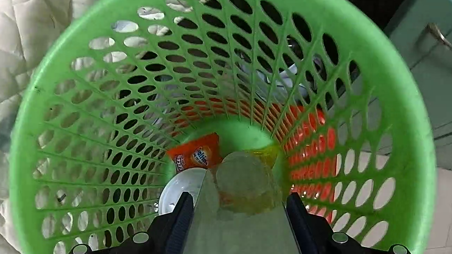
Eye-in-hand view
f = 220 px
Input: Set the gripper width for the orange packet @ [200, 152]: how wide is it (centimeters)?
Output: approx. 3.9 cm
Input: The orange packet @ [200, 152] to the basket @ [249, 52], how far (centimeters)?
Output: approx. 15.7 cm
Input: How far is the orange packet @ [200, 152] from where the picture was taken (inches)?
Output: approx. 11.4 in
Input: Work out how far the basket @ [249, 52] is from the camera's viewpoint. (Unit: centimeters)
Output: approx. 17.5 cm
